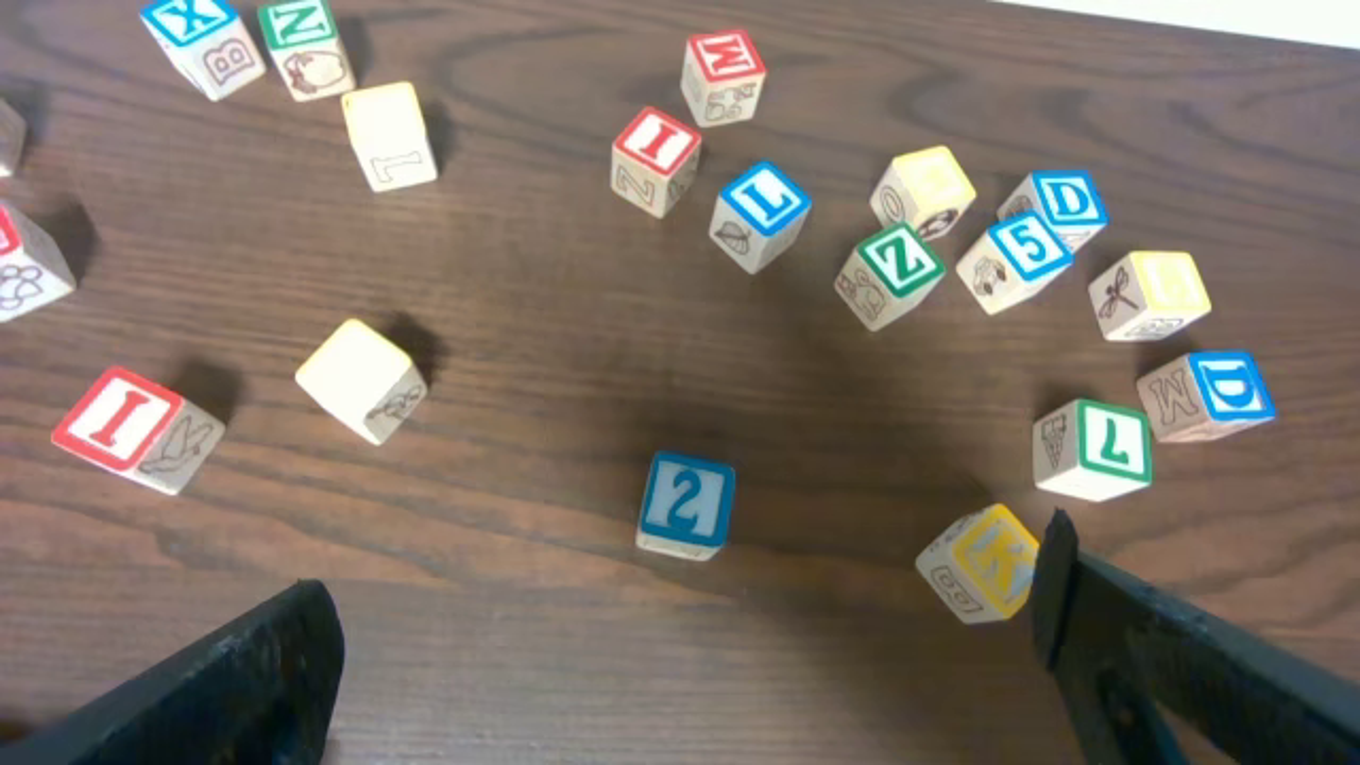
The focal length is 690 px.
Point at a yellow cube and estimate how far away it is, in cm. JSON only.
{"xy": [923, 198], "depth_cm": 30.5}
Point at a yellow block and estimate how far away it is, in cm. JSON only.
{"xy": [999, 545], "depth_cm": 24.5}
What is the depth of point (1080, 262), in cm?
33.9
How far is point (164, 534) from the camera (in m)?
0.246
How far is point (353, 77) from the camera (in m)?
0.327
